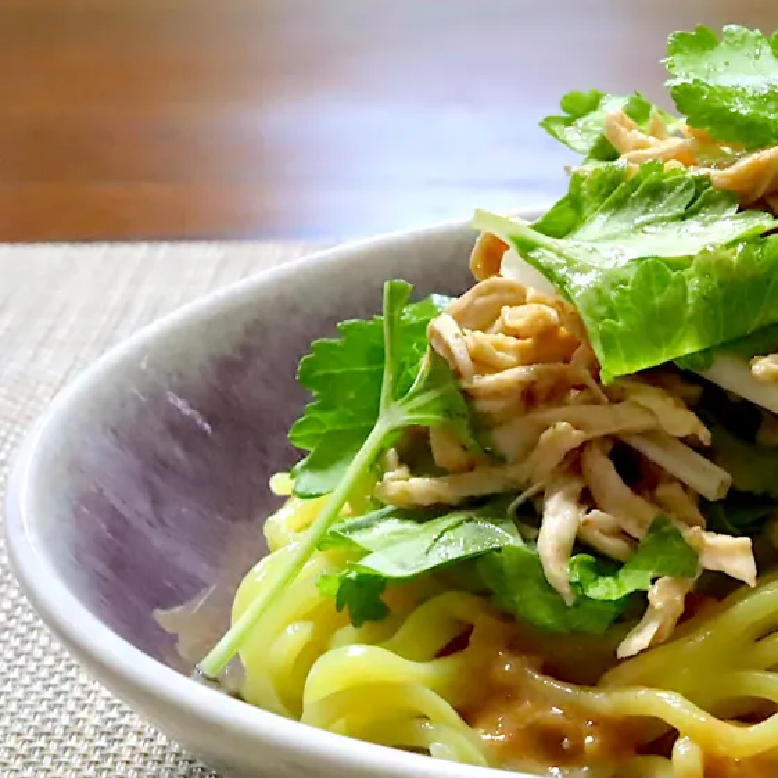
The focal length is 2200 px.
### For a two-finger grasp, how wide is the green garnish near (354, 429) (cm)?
Best guess: 2.7 centimeters.

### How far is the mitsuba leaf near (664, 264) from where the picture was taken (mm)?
Around 306 millimeters.

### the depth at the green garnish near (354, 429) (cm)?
Looks like 34.0 centimeters.

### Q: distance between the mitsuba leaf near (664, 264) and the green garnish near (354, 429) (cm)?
Close to 6.2 centimeters.

